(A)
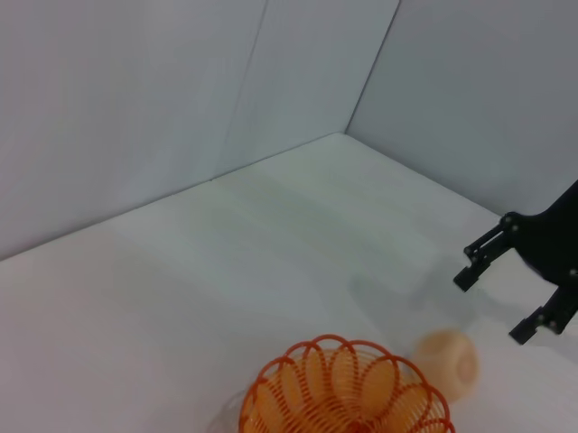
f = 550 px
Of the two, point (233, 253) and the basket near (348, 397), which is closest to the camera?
The basket near (348, 397)
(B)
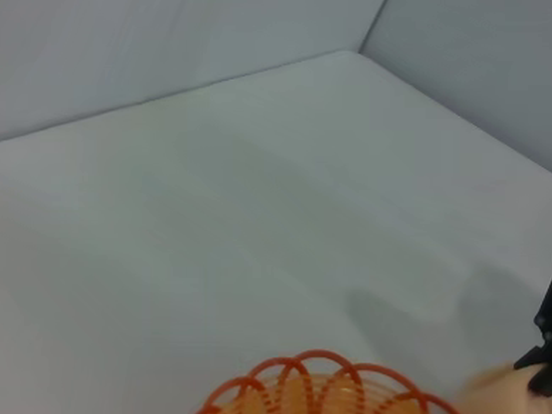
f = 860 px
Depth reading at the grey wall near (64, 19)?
About 51.6 centimetres
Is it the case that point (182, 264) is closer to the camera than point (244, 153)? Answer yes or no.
Yes
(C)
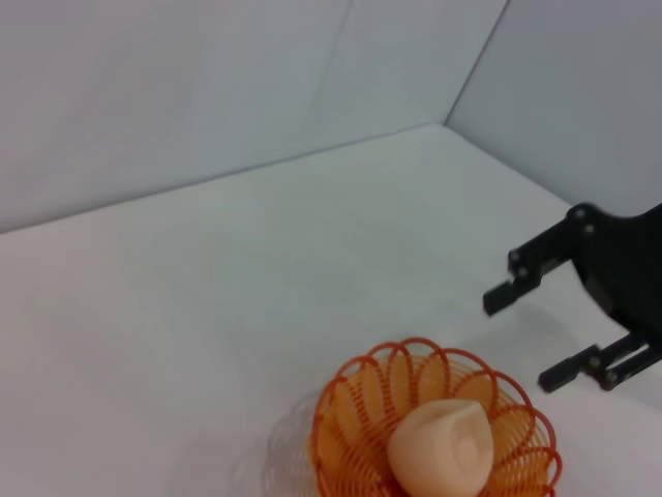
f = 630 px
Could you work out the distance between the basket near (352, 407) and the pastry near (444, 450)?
About 6.1 centimetres
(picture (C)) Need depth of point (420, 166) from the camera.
About 79.9 centimetres
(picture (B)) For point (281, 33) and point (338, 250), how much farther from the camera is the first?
About 17.2 centimetres
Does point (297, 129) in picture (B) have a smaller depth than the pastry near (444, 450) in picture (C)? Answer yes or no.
No
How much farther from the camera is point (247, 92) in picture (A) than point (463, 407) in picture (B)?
13.4 centimetres
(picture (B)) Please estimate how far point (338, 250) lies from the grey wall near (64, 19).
About 23.9 centimetres
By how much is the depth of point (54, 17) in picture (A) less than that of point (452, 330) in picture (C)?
17.4 centimetres
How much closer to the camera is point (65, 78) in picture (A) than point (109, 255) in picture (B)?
9.3 centimetres
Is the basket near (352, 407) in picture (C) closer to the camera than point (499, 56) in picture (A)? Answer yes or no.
Yes
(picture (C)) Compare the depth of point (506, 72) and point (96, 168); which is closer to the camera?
Point (96, 168)
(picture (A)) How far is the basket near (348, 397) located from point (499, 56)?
About 60.3 centimetres
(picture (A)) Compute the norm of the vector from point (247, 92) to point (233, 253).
About 18.9 centimetres
